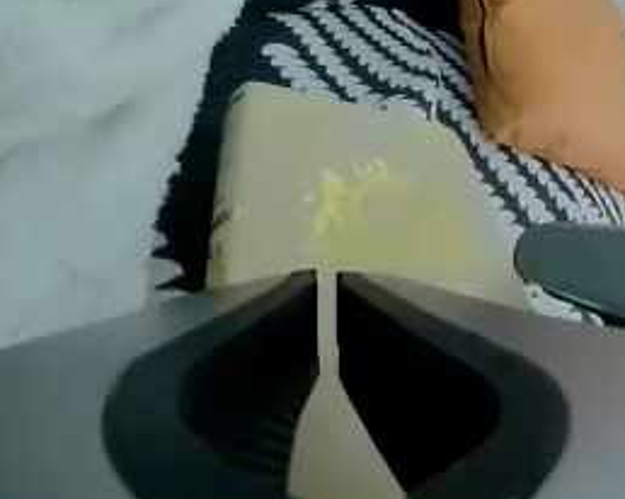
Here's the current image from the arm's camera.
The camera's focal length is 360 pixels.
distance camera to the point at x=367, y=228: 0.174 metres
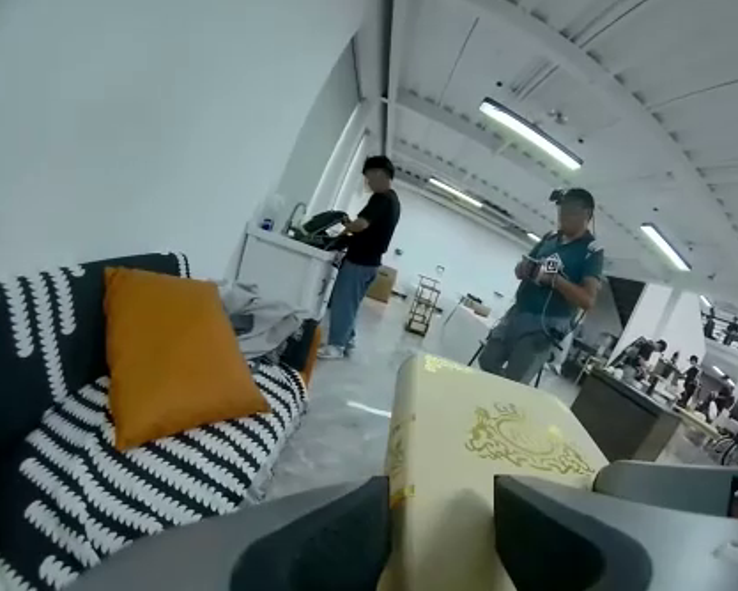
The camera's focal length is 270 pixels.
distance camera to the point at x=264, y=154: 1.446 metres
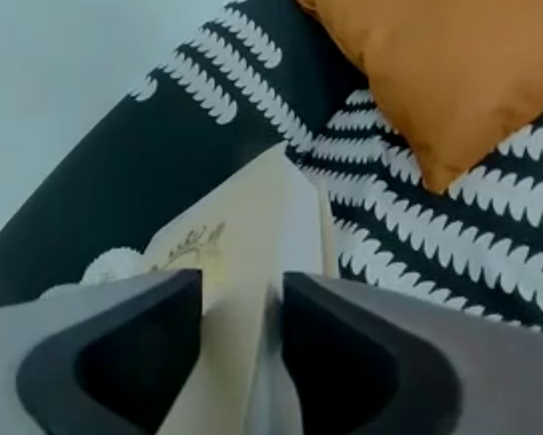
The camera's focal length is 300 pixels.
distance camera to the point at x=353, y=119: 0.503 metres
